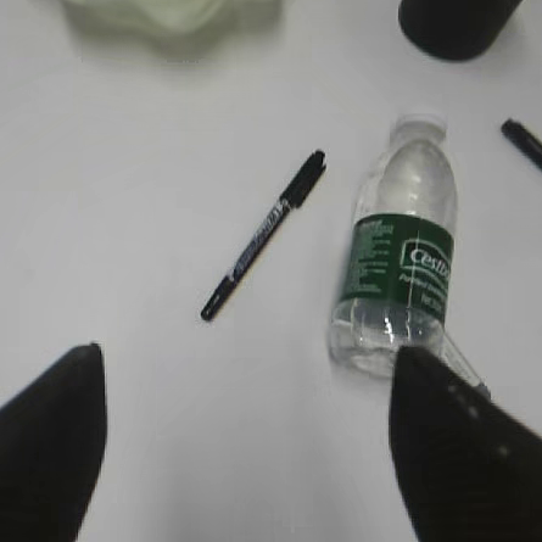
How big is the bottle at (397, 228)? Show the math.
Real size ≈ 16.8 cm
Opposite edges: (382, 375), (409, 113)
Size in the image = √((409 - 382)² + (375 - 113)²) = 263 px
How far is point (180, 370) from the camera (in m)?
0.348
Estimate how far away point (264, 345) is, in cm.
35.9
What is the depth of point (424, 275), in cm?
32.6
